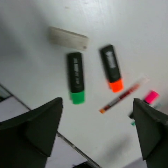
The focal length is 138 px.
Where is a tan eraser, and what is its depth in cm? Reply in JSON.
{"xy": [69, 37], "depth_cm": 19.2}
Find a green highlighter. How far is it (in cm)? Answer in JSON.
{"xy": [76, 78], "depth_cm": 23.3}
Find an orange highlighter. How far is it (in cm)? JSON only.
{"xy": [111, 68], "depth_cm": 24.9}
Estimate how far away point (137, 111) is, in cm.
12.9
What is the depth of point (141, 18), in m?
0.224
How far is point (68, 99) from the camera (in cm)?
27.6
